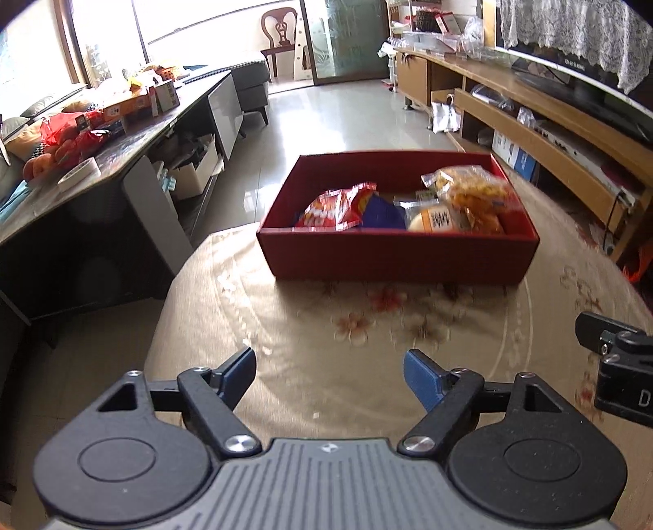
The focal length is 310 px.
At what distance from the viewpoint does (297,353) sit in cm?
27.3

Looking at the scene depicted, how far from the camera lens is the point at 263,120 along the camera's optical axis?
5.322 ft

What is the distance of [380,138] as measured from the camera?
3.966 ft

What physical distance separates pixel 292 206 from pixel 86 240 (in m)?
0.404

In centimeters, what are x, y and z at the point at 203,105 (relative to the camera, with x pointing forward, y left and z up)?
(81.8, 41.4, 58.6)

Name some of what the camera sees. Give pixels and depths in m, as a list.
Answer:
- chair [280,36]: 2.539 m
- blue packet [381,214]: 0.333 m
- red snack bag [335,206]: 0.315 m
- dark red box [391,253]: 0.278 m
- beige flowered cloth [326,326]: 0.288 m
- small wrapped bun [432,220]: 0.295 m

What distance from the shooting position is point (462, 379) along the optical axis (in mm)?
93

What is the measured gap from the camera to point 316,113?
61.84 inches

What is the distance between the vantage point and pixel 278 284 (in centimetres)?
33.1

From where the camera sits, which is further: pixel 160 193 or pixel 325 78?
pixel 325 78

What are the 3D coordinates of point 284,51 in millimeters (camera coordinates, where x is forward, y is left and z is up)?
(2493, 467, 2445)

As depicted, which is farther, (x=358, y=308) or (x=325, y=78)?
(x=325, y=78)

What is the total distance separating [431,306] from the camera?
11.26 inches

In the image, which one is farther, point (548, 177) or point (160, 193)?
point (548, 177)

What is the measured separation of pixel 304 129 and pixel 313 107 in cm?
42.8

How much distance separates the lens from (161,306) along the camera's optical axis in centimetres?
59.1

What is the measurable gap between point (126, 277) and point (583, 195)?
886 mm

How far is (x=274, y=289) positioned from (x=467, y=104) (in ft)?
2.659
